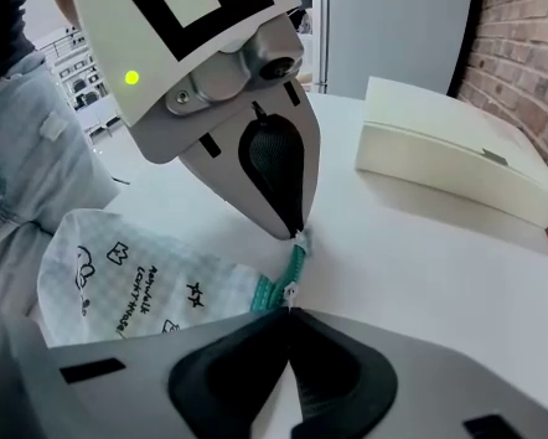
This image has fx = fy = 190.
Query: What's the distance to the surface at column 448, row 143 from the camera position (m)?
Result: Around 0.137 meters.
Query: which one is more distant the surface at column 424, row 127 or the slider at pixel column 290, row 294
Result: The surface at column 424, row 127.
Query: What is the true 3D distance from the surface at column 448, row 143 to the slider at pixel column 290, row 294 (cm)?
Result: Around 21.3 centimeters.
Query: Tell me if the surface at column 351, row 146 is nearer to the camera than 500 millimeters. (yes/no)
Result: Yes.
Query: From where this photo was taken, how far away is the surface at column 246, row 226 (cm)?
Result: Around 17.8 centimeters.
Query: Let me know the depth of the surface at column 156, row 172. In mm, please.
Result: Around 269 millimeters.
